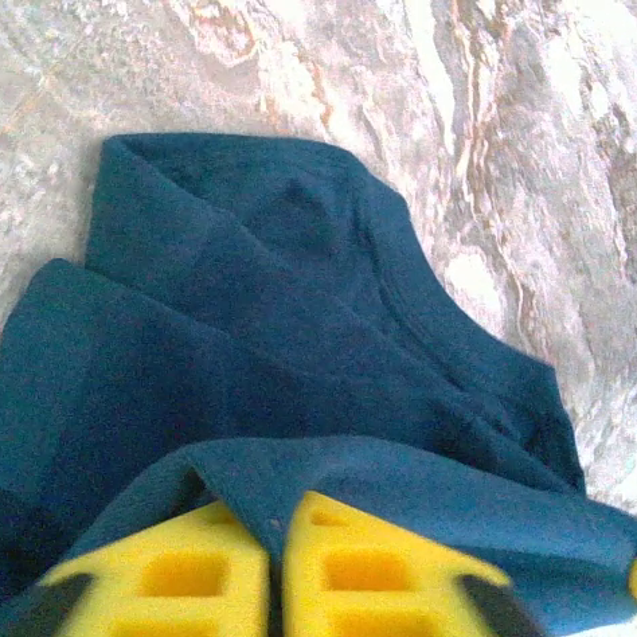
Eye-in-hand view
I need to line up with the cloth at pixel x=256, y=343. How far sideways?
6 mm left
Depth estimate for the cloth, please.
186 mm
